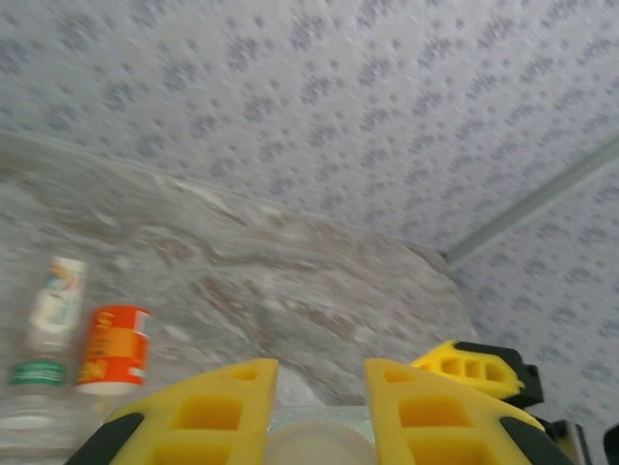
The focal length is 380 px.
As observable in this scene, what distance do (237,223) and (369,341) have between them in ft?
0.984

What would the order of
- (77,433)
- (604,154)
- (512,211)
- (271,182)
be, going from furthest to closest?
1. (512,211)
2. (604,154)
3. (271,182)
4. (77,433)

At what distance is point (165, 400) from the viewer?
2.67 inches

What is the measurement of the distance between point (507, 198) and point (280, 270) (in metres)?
0.569

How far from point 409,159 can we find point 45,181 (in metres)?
0.567

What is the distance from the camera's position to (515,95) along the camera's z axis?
2.030ft

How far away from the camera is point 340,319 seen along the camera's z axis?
0.638 metres

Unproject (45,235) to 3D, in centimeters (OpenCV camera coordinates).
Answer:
(-31.5, 0.3, 44.0)

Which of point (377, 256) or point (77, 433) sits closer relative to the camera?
point (77, 433)

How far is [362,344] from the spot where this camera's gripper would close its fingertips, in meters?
0.566

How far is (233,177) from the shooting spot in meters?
0.655

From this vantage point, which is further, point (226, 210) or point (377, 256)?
point (377, 256)

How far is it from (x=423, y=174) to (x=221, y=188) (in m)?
0.383

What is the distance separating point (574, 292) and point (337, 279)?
49.8 centimetres

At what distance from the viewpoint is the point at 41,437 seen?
33.9 cm

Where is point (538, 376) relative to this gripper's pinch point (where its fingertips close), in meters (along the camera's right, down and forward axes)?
(0.122, 0.044, 0.113)

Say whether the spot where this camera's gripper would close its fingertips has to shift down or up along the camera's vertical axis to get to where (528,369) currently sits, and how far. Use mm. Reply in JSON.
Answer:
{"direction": "down", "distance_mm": 41}

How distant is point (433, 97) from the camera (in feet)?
1.942

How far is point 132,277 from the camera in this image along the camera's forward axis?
0.473 meters

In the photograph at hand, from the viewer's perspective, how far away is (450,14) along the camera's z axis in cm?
48.9

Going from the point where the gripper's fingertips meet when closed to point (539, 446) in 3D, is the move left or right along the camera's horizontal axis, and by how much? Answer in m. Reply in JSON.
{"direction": "right", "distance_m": 0.032}

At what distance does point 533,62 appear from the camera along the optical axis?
1.882 ft

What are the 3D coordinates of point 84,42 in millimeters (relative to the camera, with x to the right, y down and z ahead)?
(-267, -221, 436)

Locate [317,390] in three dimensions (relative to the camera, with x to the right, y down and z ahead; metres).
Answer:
(0.005, 0.222, 0.533)

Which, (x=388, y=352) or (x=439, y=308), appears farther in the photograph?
(x=439, y=308)

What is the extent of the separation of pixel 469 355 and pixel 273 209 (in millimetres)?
526

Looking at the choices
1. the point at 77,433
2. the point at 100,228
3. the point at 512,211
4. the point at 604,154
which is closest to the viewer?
the point at 77,433
